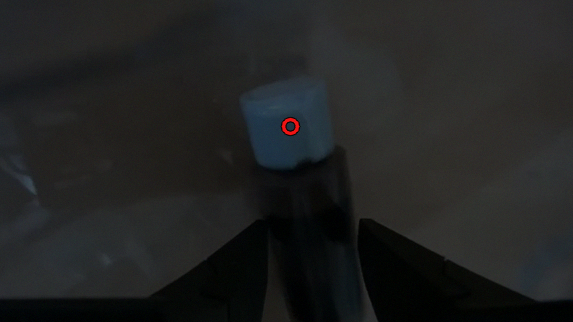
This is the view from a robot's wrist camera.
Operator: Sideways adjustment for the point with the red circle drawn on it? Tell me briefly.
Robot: 8 millimetres left, roughly.
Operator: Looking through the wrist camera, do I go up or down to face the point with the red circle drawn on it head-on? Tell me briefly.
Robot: Up, in the camera frame.
